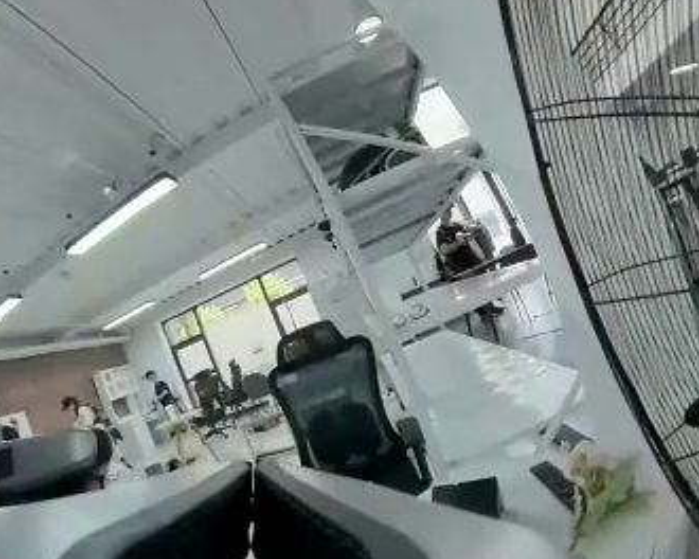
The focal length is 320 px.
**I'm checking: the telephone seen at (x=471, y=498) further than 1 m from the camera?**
No.

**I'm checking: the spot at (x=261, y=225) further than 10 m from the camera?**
No.

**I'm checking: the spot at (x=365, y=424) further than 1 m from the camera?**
Yes.

